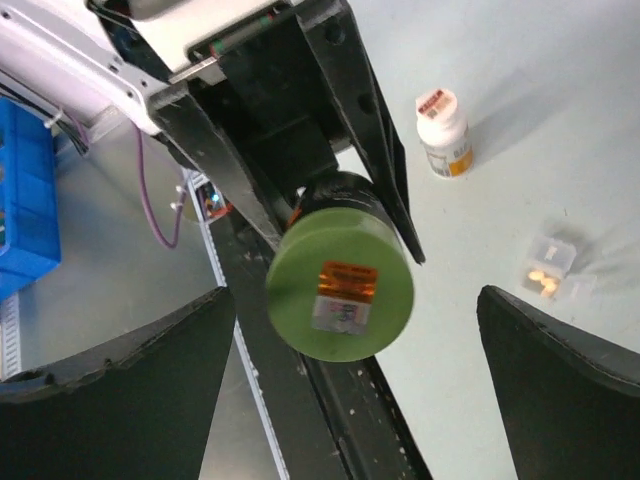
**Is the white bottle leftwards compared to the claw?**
no

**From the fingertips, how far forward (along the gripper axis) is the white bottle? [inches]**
10.2 inches

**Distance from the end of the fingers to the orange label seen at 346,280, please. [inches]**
0.5 inches

